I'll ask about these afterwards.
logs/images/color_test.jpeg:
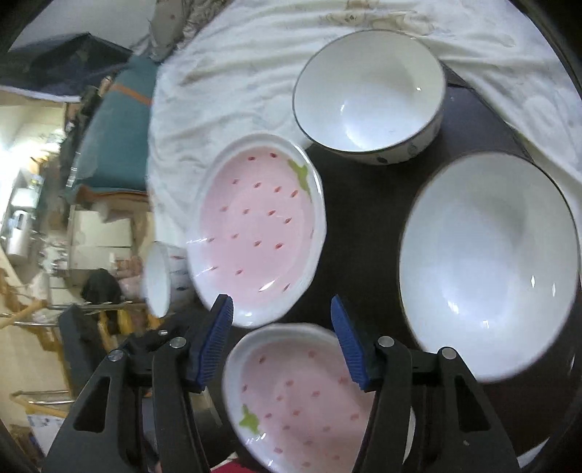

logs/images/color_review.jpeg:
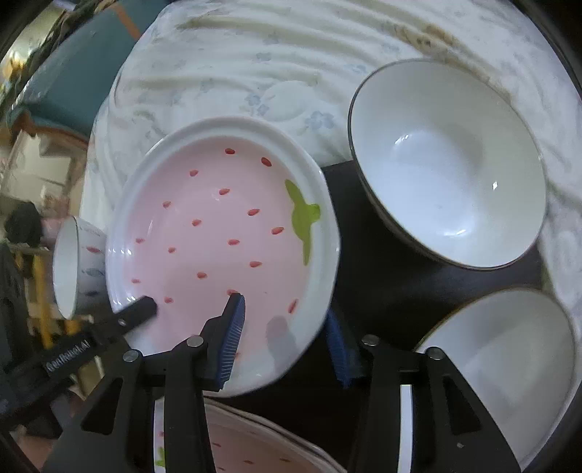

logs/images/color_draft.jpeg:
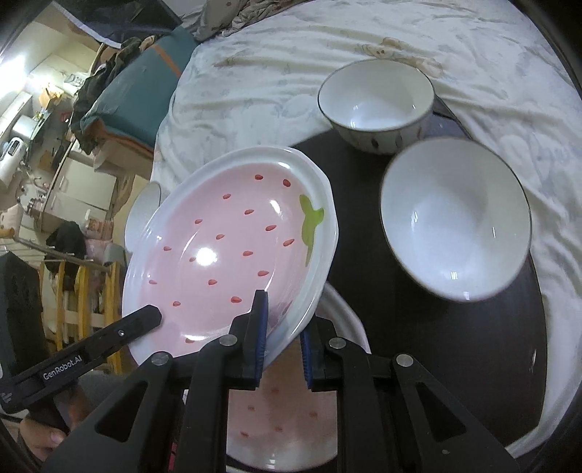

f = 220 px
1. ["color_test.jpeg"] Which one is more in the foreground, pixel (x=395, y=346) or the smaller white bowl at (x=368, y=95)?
Pixel (x=395, y=346)
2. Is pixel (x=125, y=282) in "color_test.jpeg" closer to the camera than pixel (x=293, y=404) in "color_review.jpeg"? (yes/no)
No
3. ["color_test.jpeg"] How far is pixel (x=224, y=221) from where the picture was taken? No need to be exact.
27 centimetres
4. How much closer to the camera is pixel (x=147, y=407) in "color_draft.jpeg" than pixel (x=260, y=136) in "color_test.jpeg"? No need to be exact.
17 centimetres
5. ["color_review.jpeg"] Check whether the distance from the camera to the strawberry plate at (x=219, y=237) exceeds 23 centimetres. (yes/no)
No
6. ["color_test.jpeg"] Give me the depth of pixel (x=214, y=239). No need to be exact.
28 centimetres
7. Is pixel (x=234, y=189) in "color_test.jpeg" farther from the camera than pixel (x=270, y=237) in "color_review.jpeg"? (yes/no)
Yes
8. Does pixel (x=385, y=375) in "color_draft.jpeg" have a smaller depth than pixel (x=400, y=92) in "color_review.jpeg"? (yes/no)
Yes
